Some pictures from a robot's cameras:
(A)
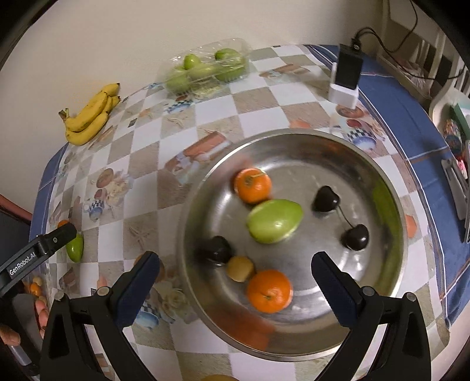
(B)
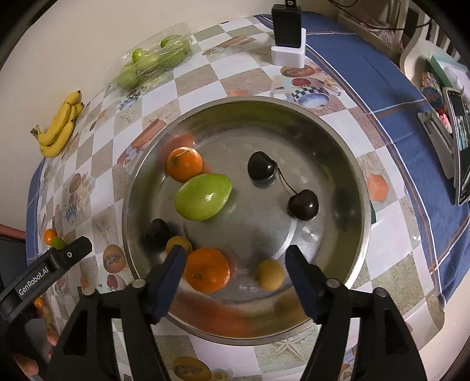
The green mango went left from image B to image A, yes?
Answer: No
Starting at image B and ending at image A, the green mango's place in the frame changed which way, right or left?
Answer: Right
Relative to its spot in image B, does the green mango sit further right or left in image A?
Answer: Right
